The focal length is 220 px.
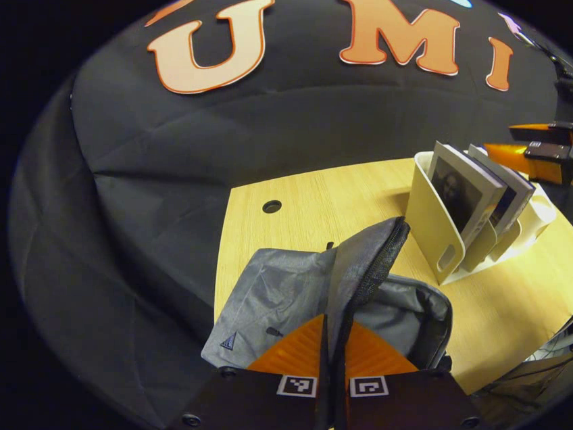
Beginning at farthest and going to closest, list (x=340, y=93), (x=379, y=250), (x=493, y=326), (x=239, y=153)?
(x=239, y=153), (x=340, y=93), (x=493, y=326), (x=379, y=250)

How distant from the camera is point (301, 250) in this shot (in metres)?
0.480

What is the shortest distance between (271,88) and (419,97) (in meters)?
0.430

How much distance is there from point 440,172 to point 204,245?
2.723 feet

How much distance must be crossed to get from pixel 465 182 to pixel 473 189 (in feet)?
0.077

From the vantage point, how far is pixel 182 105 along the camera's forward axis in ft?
1.510

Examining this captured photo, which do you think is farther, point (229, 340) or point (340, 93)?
point (340, 93)

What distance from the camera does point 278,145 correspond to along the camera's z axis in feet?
1.971

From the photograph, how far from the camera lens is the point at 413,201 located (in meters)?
0.413

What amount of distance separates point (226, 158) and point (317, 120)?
0.291 metres

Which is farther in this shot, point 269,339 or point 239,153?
point 239,153

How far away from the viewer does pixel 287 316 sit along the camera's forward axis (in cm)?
33.2

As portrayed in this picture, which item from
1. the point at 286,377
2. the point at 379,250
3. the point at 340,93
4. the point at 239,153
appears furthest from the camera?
the point at 239,153

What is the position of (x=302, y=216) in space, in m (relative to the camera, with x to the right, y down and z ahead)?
(0.041, 0.003, 0.562)

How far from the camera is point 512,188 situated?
0.202 metres

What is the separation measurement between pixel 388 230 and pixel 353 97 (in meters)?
0.529

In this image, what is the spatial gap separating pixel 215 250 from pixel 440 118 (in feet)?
3.236

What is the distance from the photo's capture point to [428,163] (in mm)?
380

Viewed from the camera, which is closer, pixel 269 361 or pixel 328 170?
pixel 269 361

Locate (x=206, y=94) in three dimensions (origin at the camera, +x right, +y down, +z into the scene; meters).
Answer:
(-0.223, -0.349, 0.452)

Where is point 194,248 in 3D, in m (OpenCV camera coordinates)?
(-0.371, 0.141, 0.803)

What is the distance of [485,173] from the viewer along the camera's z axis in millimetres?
215

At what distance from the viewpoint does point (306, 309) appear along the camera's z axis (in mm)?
332
